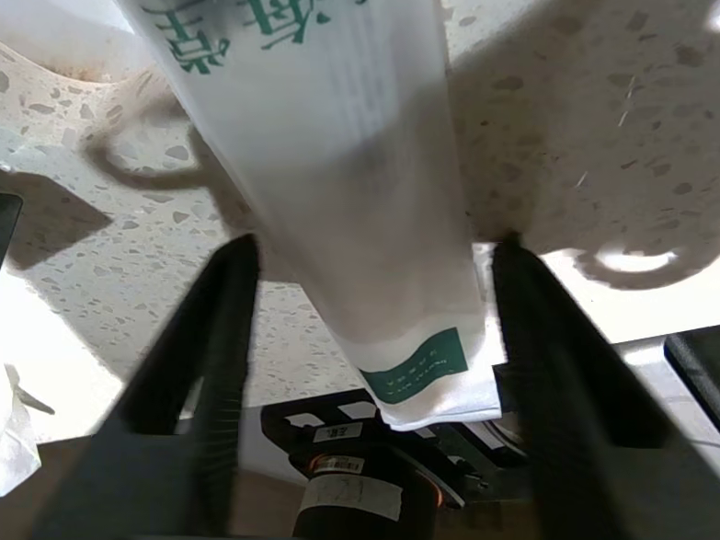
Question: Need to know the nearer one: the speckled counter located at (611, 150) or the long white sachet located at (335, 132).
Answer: The long white sachet is in front.

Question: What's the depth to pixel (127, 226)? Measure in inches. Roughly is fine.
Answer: Maybe 5 inches.

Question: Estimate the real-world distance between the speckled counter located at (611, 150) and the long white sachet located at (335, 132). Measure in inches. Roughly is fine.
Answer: Just about 2 inches.

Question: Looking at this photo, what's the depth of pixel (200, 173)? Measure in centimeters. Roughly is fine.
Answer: The camera is 11 centimeters from pixel (200, 173).

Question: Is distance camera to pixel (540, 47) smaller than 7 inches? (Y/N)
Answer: Y

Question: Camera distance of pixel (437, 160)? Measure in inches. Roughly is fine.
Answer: Depth: 4 inches.

